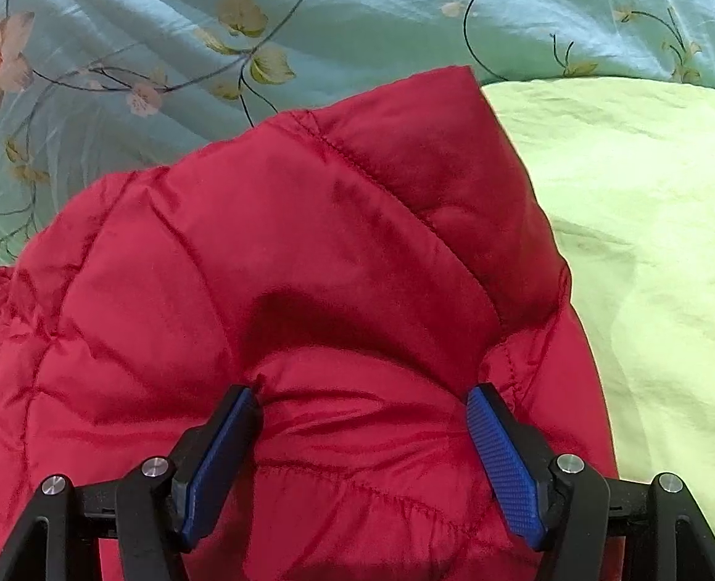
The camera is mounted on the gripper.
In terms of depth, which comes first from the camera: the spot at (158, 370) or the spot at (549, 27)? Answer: the spot at (158, 370)
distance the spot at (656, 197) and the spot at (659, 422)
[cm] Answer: 13.0 cm
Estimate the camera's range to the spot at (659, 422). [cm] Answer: 11.4 cm
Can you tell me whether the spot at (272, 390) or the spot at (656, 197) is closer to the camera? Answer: the spot at (272, 390)
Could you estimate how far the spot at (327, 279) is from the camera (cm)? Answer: 10.7 cm
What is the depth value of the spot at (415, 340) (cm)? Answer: 11.2 cm
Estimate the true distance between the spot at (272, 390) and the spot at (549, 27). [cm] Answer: 30.0 cm
